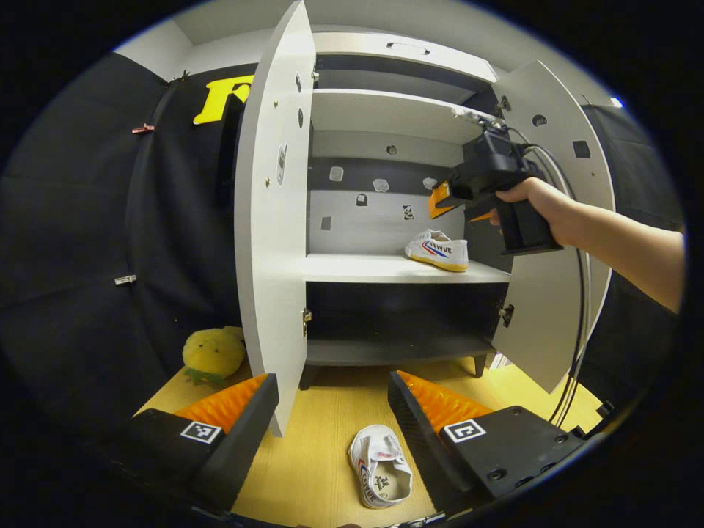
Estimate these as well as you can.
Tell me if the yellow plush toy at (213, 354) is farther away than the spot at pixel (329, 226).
no

